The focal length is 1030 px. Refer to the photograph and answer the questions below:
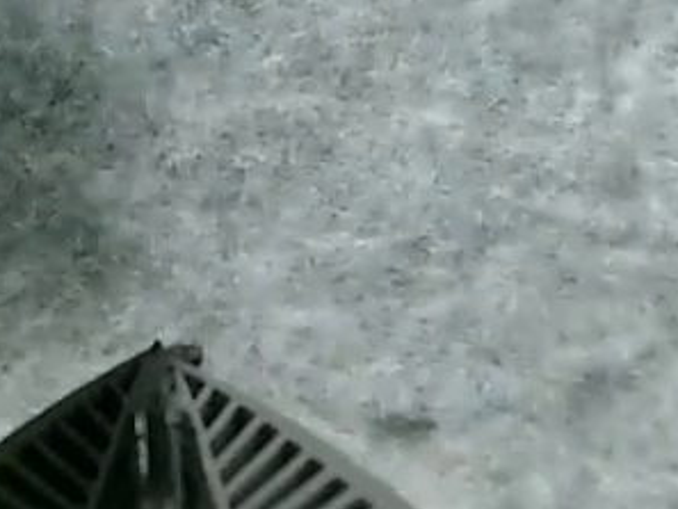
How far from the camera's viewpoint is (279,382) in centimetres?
15.0

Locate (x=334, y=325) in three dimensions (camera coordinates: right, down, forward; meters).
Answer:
(-0.001, 0.010, 0.151)

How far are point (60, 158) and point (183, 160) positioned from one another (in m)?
0.018

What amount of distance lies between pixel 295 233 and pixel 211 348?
2.1 cm

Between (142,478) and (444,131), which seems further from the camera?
(444,131)

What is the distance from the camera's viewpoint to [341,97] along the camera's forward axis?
0.150 m

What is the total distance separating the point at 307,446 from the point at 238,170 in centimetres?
5.2

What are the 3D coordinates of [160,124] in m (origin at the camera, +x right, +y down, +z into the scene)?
(-0.026, -0.019, 0.147)

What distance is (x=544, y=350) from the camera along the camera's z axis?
0.155 metres

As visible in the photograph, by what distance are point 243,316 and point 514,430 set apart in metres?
0.043

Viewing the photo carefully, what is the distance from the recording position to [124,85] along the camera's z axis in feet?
0.480

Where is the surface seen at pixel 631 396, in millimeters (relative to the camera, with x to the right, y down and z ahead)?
(42, 20, 156)

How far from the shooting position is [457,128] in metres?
0.152

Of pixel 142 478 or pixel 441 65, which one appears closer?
pixel 142 478

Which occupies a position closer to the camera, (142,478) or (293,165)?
(142,478)

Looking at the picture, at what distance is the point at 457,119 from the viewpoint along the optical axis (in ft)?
0.500

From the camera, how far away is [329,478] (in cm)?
10.4

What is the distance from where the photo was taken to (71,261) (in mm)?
146

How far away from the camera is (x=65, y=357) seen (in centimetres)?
14.6

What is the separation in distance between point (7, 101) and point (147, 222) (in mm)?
27

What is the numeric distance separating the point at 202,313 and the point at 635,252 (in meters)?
0.063
